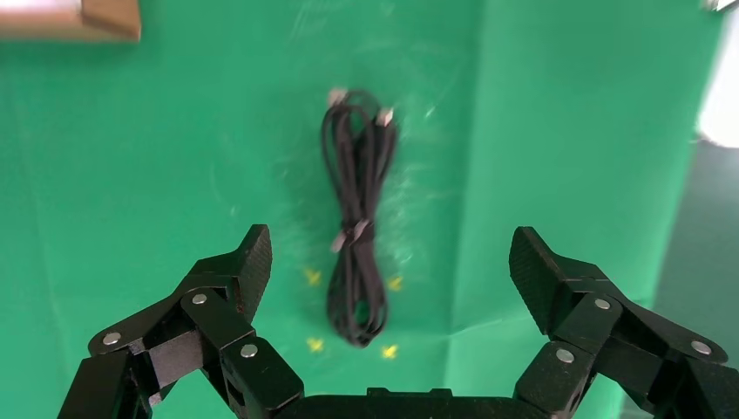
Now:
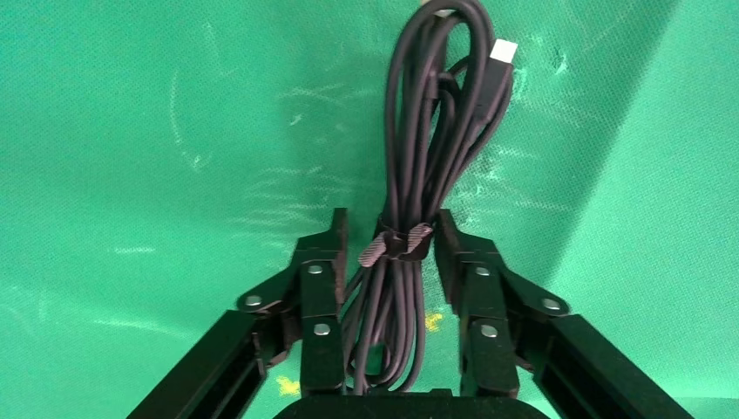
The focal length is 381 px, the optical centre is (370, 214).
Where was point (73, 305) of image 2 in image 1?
hidden
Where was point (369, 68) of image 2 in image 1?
[319, 135]
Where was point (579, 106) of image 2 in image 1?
[445, 130]
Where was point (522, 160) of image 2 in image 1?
[421, 168]
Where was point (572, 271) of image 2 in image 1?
[474, 231]
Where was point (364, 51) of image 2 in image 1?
[314, 127]
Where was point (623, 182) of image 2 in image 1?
[488, 169]
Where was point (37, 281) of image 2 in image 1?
hidden
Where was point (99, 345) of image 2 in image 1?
hidden
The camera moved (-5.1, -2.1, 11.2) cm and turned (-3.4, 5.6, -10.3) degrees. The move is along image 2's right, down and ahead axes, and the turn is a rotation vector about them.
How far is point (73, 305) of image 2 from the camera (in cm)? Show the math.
Same point in image 1: hidden, so can't triangulate
Depth by eye ≈ 19.0 cm
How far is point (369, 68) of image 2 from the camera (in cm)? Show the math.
Same point in image 1: (319, 135)
Lens distortion: small
With the camera's turn undone = (319, 135) rotated by (3.4, -5.6, 10.3) degrees = (297, 98)
Parallax in x = 297 - 369 = -72 px
Pixels from centre = 297 - 370 = -73 px
Depth = (focal length * move right - pixels from centre * move ahead) / parallax = (381 * (-5.1) - (-73) * 11.2) / (-72) = (-1943.1 - (-817.6)) / (-72) = -1125.5 / (-72) = 15.6 cm
